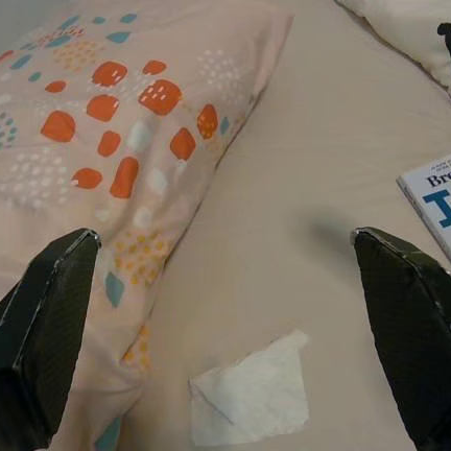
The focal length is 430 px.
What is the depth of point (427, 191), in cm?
43.0
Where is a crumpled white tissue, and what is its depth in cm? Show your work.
Position in the image: (252, 395)
Edges: (190, 406), (303, 379)
Size in pixels = sqrt((303 - 190)^2 + (406 - 379)^2) = 116 px
Physical size: about 9.5 cm
Distance = focal length * physical size / size in pixels = 430 * 9.5 / 116 = 35.2 cm
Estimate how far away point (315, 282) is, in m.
0.398
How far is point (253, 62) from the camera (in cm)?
47.6
